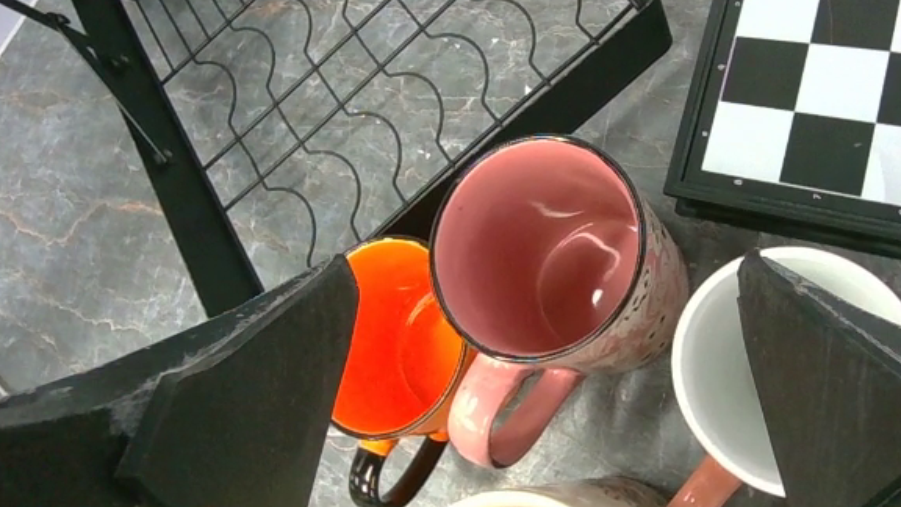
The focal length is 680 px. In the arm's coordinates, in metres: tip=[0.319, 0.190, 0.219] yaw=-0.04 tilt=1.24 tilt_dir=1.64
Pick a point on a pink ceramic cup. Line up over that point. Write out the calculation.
Pink ceramic cup: at (557, 263)
Where the gripper would land: (670, 353)
Offset right in the picture ≈ -0.054 m
Offset up in the picture ≈ 0.047 m
Picture right, in the arm's axes = (cos(yaw), sin(yaw)) = (cos(-0.04), sin(-0.04)) = (0.999, -0.040)
Picture up, in the arm's axes = (-sin(yaw), cos(yaw)) = (0.040, 0.999)
Move = offset right × picture right + offset up × picture up = -0.054 × (0.999, -0.040) + 0.047 × (0.040, 0.999) = (-0.052, 0.049) m
Goal = tip + move = (0.319, 0.190) + (-0.052, 0.049) = (0.267, 0.239) m
Length of the move = √((-0.052)² + 0.049²) = 0.071 m
Lined up before moving (within 0.02 m)? 0.071 ≥ 0.02, so no
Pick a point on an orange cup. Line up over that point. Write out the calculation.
Orange cup: at (410, 357)
Where the gripper would land: (670, 353)
Offset right in the picture ≈ -0.130 m
Offset up in the picture ≈ 0.003 m
Picture right, in the arm's axes = (cos(yaw), sin(yaw)) = (cos(-0.04), sin(-0.04)) = (0.999, -0.040)
Picture up, in the arm's axes = (-sin(yaw), cos(yaw)) = (0.040, 0.999)
Move = offset right × picture right + offset up × picture up = -0.130 × (0.999, -0.040) + 0.003 × (0.040, 0.999) = (-0.130, 0.008) m
Goal = tip + move = (0.319, 0.190) + (-0.130, 0.008) = (0.189, 0.198) m
Length of the move = √((-0.130)² + 0.008²) = 0.130 m
Lined up before moving (within 0.02 m)? 0.130 ≥ 0.02, so no
